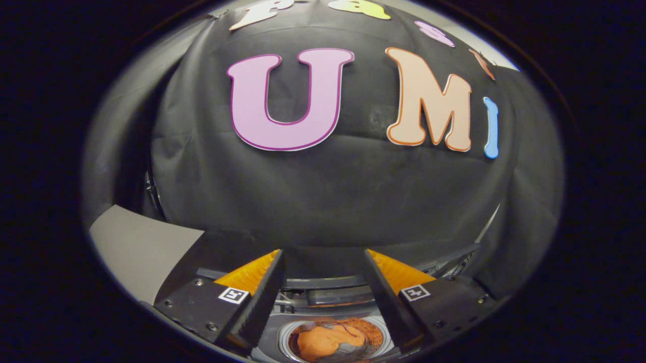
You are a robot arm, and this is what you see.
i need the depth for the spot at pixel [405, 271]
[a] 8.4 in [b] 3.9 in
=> [b] 3.9 in
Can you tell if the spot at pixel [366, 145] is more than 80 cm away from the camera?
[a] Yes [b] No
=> [b] No
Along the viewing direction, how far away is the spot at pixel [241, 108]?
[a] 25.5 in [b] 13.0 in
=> [b] 13.0 in
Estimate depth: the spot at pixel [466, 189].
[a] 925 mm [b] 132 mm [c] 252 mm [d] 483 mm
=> [d] 483 mm
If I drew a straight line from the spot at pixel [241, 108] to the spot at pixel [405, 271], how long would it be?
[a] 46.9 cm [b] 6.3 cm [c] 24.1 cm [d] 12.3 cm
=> [a] 46.9 cm
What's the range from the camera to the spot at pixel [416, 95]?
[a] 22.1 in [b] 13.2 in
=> [b] 13.2 in
